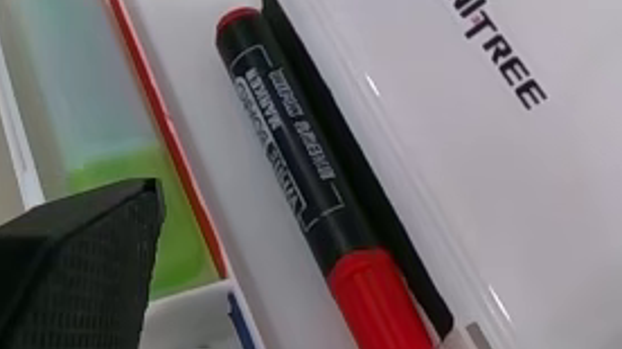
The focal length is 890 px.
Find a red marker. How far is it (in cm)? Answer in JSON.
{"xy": [370, 291], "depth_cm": 21.8}
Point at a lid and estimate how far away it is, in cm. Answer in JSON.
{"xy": [566, 131], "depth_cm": 22.2}
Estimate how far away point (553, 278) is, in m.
0.214
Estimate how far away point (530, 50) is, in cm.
23.1
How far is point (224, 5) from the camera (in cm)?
30.6
